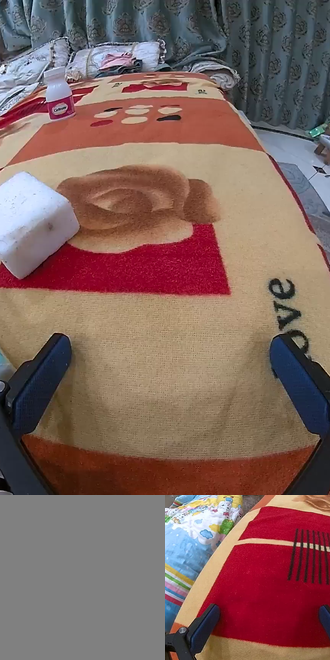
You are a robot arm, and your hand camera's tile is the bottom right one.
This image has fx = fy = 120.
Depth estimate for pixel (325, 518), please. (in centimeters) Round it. 19 cm
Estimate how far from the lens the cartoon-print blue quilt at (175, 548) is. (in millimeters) 358 mm
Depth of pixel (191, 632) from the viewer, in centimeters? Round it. 7 cm
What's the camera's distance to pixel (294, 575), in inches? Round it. 5 in
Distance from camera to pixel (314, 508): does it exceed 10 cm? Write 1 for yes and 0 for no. 1
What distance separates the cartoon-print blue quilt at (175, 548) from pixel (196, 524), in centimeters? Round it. 13 cm
